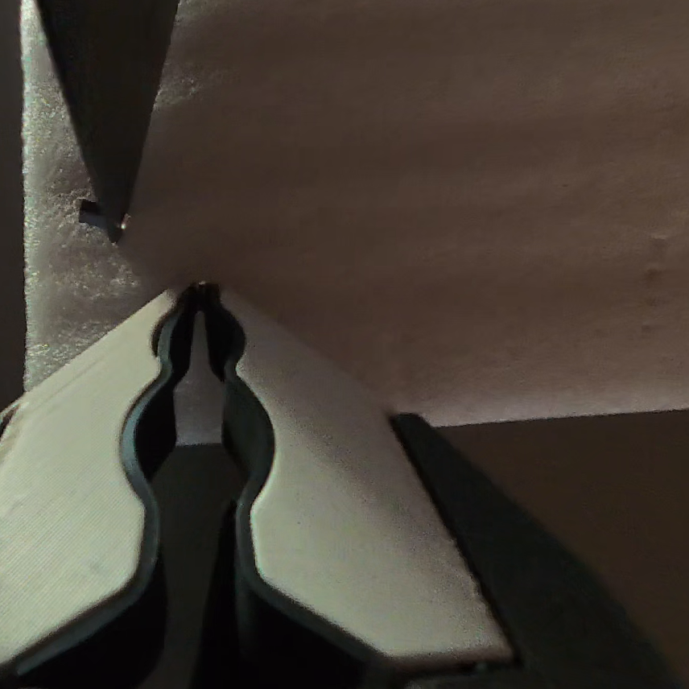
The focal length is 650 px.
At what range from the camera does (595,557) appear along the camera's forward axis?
0.148 meters

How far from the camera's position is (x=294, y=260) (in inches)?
6.16

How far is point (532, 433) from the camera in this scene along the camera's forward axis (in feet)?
0.501

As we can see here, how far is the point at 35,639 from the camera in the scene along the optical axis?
0.059 meters

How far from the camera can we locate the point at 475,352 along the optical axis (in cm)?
15.5

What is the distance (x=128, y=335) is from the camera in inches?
4.26

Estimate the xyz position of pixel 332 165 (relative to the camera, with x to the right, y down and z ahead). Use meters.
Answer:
(-0.005, -0.043, 0.162)

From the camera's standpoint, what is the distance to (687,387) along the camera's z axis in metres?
0.157

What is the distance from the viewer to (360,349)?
0.502ft

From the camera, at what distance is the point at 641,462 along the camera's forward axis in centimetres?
15.3
